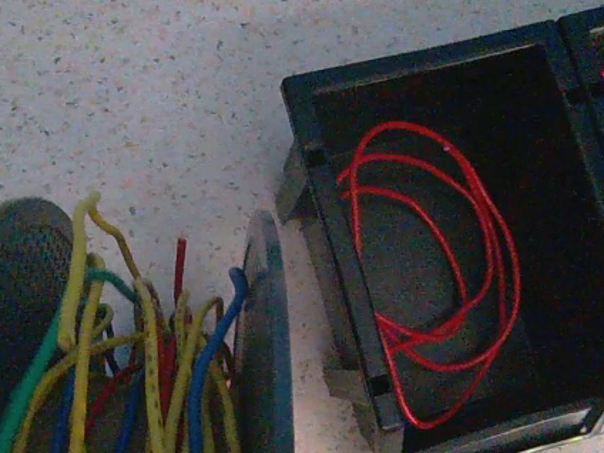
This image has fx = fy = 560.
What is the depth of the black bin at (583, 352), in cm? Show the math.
Physical span ~ 18.3 cm
Edges: (402, 55), (527, 449)
Span in the image = sqrt((527 - 402)**2 + (449 - 55)**2) = 413 px
Distance = focal length * physical span / span in the image = 560 * 18.3 / 413 = 24.8 cm
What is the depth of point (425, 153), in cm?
28.2
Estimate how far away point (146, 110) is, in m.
0.29
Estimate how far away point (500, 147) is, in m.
0.26
